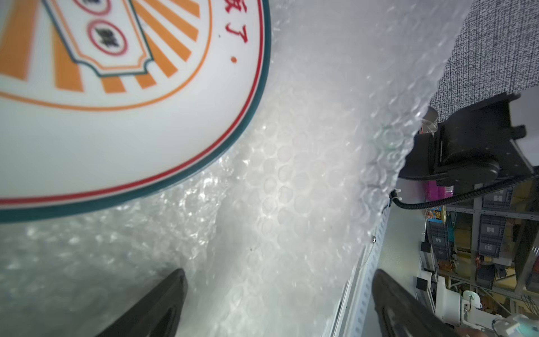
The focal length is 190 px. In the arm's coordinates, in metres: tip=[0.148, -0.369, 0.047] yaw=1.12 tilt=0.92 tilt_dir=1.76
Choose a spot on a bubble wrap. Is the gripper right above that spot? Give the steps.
Bubble wrap: pixel (234, 242)
Going straight down, the gripper lands at: (241, 260)
Gap right in the picture ≈ -0.004 m
Gap up in the picture ≈ 0.010 m
Picture right, in the arm's axes = (cos(yaw), sin(yaw)) = (cos(1.12), sin(1.12)) = (0.436, 0.900)
Picture up, in the arm's axes = (-sin(yaw), cos(yaw)) = (-0.900, 0.436)
Move = gap right · picture right + gap up · picture up = -0.004 · (0.436, 0.900) + 0.010 · (-0.900, 0.436) = (-0.011, 0.001) m
Target = tip + move = (0.148, -0.369) + (-0.011, 0.001) = (0.137, -0.368) m
Distance to move = √((-0.011)² + 0.001²) = 0.011 m
Lined up (within 0.02 m)? 0.011 < 0.02, so yes
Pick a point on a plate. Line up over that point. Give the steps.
Plate: pixel (132, 82)
Going straight down, the gripper lands at: (241, 260)
Gap right in the picture ≈ -0.056 m
Gap up in the picture ≈ 0.083 m
Picture right, in the arm's axes = (cos(yaw), sin(yaw)) = (cos(1.12), sin(1.12)) = (0.436, 0.900)
Picture up, in the arm's axes = (-sin(yaw), cos(yaw)) = (-0.900, 0.436)
Move = gap right · picture right + gap up · picture up = -0.056 · (0.436, 0.900) + 0.083 · (-0.900, 0.436) = (-0.099, -0.014) m
Target = tip + move = (0.148, -0.369) + (-0.099, -0.014) = (0.049, -0.383) m
Distance to move = √((-0.099)² + (-0.014)²) = 0.100 m
Lined up before the move (within 0.02 m)? 0.100 ≥ 0.02, so no
